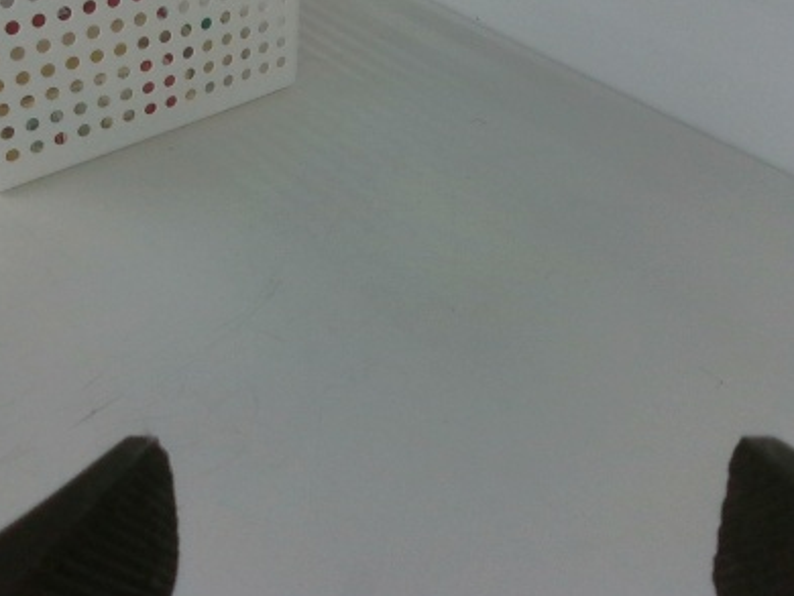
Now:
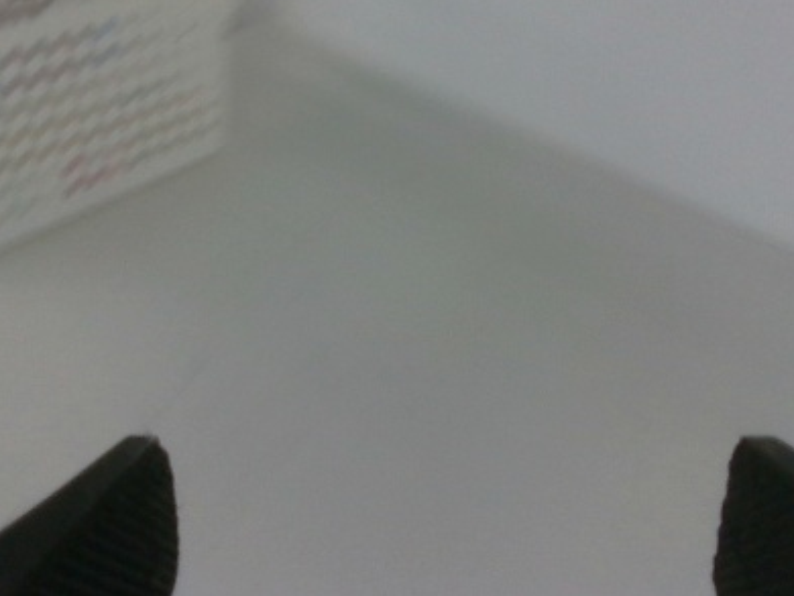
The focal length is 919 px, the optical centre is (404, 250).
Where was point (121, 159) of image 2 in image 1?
[188, 87]
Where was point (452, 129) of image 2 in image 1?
[517, 77]
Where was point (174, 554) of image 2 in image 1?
on the gripper
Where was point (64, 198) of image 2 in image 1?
[132, 122]
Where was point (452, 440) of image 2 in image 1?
[503, 381]
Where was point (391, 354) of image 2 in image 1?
[446, 295]
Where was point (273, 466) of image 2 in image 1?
[327, 393]
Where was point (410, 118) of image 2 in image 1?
[474, 64]
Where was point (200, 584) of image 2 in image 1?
[254, 499]
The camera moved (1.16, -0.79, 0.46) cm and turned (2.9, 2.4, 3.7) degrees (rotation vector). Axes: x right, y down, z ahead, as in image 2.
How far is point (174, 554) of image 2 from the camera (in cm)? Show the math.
In image 1: it moves with the camera, so can't triangulate
Depth ≈ 11.8 cm
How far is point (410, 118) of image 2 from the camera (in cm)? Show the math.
In image 1: (474, 64)
Lens distortion: small
Corrected for the turn = (474, 64) rotated by (-2.9, -2.4, -3.7) degrees = (424, 109)
Disparity in x = 424 − 410 = 14 px
Pixels from centre = 424 − 404 = 20 px
Depth = (focal length × move right − pixels from centre × move ahead) ÷ disparity = (919 × 1.16 − 20 × 0.46) ÷ 14 = (1066.04 − 9.2) ÷ 14 = 1056.84 ÷ 14 = 75.5 cm
